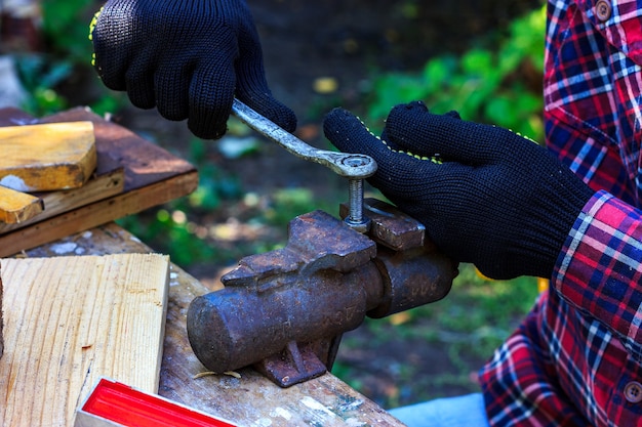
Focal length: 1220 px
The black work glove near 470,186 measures 4 in across.
